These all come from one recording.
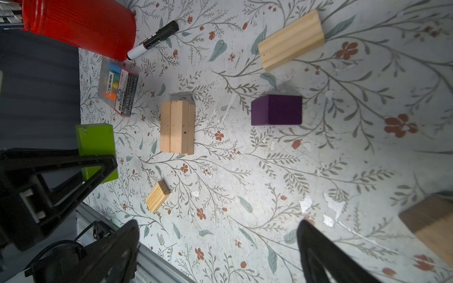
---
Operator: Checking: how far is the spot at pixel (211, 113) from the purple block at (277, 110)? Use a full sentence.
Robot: Measured in 3D, the distance from the spot at pixel (211, 113) to the purple block at (277, 110) is 102 mm.
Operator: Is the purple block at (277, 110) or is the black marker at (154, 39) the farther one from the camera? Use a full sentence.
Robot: Comparing how far the purple block at (277, 110) and the black marker at (154, 39) are from the camera, the farther is the black marker.
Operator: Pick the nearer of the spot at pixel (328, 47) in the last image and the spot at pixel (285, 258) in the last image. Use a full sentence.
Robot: Of the spot at pixel (328, 47) in the last image and the spot at pixel (285, 258) in the last image, the shallower in depth is the spot at pixel (328, 47) in the last image.
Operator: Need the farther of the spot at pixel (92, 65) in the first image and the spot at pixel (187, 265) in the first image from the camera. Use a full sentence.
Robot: Of the pair the spot at pixel (92, 65) in the first image and the spot at pixel (187, 265) in the first image, the one farther out is the spot at pixel (92, 65) in the first image.
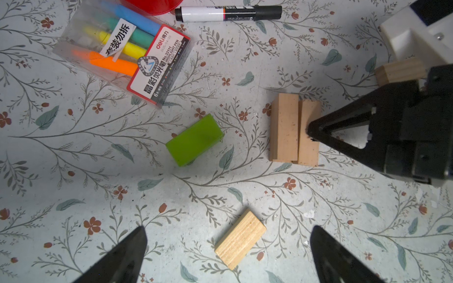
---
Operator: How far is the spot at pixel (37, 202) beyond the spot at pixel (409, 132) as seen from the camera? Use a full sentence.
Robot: The spot at pixel (37, 202) is farther from the camera than the spot at pixel (409, 132) by 84 mm.
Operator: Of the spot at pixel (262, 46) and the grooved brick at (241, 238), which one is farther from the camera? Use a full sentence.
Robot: When the grooved brick at (241, 238) and the spot at pixel (262, 46) are compared by camera distance, the farther is the spot at pixel (262, 46).
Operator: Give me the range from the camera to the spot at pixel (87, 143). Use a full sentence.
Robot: The camera depth at the spot at pixel (87, 143) is 208 mm.
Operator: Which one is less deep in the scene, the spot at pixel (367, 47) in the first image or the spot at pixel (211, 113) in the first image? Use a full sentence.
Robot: Between the spot at pixel (367, 47) in the first image and the spot at pixel (211, 113) in the first image, the one more in the foreground is the spot at pixel (367, 47) in the first image.
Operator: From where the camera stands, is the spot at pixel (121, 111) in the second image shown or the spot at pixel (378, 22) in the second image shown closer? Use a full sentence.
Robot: When the spot at pixel (121, 111) in the second image shown and the spot at pixel (378, 22) in the second image shown are compared by distance to the camera, the closer is the spot at pixel (121, 111) in the second image shown.
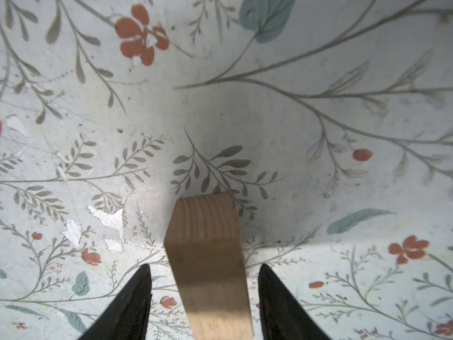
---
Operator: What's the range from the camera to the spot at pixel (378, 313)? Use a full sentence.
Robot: Relative to the camera, the spot at pixel (378, 313) sits at a depth of 137 mm.
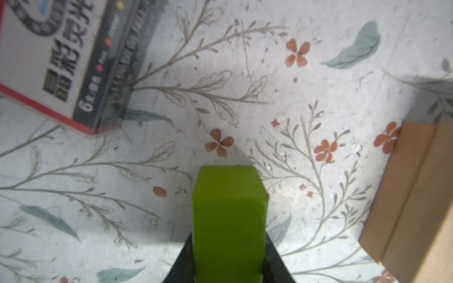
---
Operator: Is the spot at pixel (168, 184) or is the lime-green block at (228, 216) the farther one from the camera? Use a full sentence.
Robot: In terms of distance to the camera, between the spot at pixel (168, 184) and the lime-green block at (228, 216) the larger belongs to the spot at pixel (168, 184).
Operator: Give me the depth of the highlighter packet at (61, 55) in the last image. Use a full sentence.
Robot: From where the picture was taken, the highlighter packet at (61, 55) in the last image is about 57 mm away.
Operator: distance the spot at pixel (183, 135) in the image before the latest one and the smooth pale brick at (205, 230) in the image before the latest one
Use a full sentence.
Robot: The Euclidean distance from the spot at pixel (183, 135) in the image before the latest one to the smooth pale brick at (205, 230) in the image before the latest one measures 39 mm.
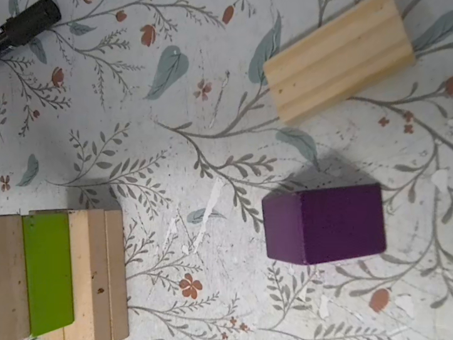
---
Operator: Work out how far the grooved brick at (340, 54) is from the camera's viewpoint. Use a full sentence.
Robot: As far as I can tell, the grooved brick at (340, 54) is 187 mm from the camera.
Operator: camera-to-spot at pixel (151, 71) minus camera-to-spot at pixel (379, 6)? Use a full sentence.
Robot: Relative to the spot at pixel (379, 6), the spot at pixel (151, 71) is further back by 73 mm.
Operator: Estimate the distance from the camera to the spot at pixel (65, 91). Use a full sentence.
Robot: The z-distance from the camera to the spot at pixel (65, 91) is 287 mm.
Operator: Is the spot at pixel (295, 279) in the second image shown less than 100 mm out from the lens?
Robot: nope
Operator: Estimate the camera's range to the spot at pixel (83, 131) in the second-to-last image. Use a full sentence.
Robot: The spot at pixel (83, 131) in the second-to-last image appears at a camera distance of 64 mm.
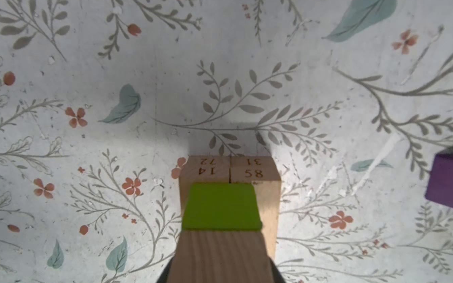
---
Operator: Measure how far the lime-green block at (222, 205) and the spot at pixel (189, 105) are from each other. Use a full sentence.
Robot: The estimated distance from the spot at pixel (189, 105) to the lime-green block at (222, 205) is 59 mm.
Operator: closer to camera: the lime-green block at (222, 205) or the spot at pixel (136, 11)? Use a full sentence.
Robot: Comparing the lime-green block at (222, 205) with the spot at pixel (136, 11), the nearer to the camera is the lime-green block at (222, 205).
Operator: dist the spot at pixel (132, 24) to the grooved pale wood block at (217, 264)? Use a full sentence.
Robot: A string stretched from the spot at pixel (132, 24) to the grooved pale wood block at (217, 264) would measure 109 mm.
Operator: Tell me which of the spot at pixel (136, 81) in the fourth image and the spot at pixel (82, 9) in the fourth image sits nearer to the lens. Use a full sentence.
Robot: Between the spot at pixel (136, 81) in the fourth image and the spot at pixel (82, 9) in the fourth image, the one closer to the camera is the spot at pixel (82, 9) in the fourth image.
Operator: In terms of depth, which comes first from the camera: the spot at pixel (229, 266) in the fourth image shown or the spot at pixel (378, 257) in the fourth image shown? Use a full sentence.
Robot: Checking the spot at pixel (229, 266) in the fourth image shown against the spot at pixel (378, 257) in the fourth image shown, the one with less depth is the spot at pixel (229, 266) in the fourth image shown.
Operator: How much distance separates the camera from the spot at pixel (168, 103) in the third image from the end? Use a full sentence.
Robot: As far as I can tell, the spot at pixel (168, 103) in the third image from the end is 79 mm from the camera.
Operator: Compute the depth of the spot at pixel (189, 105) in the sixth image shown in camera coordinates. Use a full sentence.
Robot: The camera depth at the spot at pixel (189, 105) in the sixth image shown is 126 mm.
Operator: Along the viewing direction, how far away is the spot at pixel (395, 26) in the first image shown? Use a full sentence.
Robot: The spot at pixel (395, 26) in the first image shown appears at a camera distance of 132 mm.
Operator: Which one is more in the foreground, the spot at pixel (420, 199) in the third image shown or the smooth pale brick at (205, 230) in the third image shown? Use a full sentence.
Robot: Looking at the spot at pixel (420, 199) in the third image shown and the smooth pale brick at (205, 230) in the third image shown, the camera sits closer to the smooth pale brick at (205, 230) in the third image shown.
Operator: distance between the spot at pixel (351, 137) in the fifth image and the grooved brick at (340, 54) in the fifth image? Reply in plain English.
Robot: Straight-line distance, the spot at pixel (351, 137) in the fifth image to the grooved brick at (340, 54) in the fifth image: 35 mm.
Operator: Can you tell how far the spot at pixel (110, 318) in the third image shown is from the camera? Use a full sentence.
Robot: The camera sees the spot at pixel (110, 318) in the third image shown at a depth of 60 mm.
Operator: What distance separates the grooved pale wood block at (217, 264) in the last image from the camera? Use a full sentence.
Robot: Looking through the camera, the grooved pale wood block at (217, 264) in the last image is about 67 mm away.
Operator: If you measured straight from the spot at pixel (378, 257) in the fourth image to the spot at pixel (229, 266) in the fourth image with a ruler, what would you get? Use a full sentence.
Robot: Between the spot at pixel (378, 257) in the fourth image and the spot at pixel (229, 266) in the fourth image, the distance is 89 mm.
